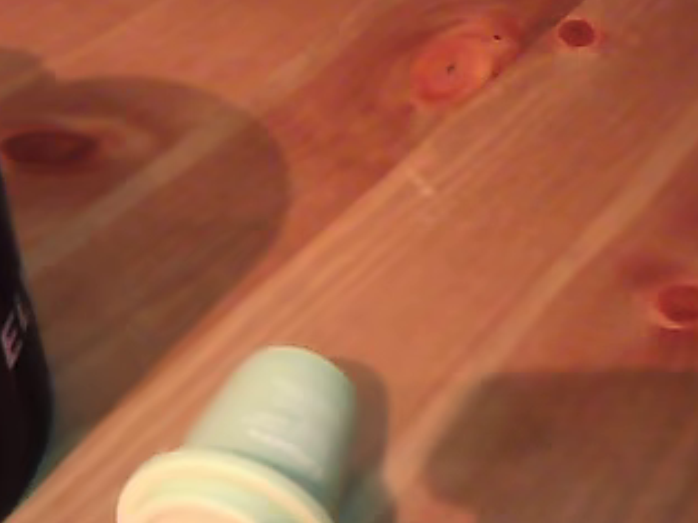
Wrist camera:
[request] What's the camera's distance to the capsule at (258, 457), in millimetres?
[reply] 142 millimetres
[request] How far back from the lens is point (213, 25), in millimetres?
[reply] 285 millimetres
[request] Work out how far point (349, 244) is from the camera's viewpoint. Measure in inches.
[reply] 9 inches
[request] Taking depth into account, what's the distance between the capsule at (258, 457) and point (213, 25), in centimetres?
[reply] 17 centimetres
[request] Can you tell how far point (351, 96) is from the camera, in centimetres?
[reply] 27 centimetres
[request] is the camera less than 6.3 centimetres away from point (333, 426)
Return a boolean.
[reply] false
